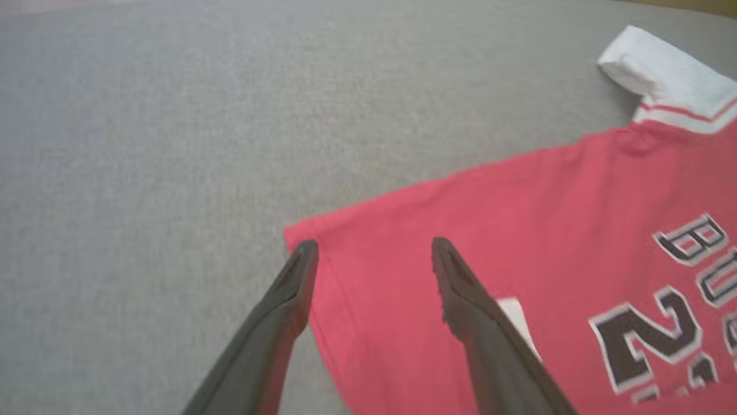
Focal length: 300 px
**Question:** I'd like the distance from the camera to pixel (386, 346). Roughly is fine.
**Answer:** Roughly 15 centimetres from the viewpoint.

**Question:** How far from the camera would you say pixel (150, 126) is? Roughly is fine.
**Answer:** 18 centimetres, roughly.

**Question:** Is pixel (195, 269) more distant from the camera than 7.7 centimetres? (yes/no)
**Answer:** yes

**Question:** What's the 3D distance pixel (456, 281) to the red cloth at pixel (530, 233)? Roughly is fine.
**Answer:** About 12 centimetres apart.

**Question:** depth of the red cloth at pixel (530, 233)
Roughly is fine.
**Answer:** Its depth is about 18 centimetres.

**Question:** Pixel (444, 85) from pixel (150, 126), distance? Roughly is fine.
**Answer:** Somewhere around 20 centimetres.

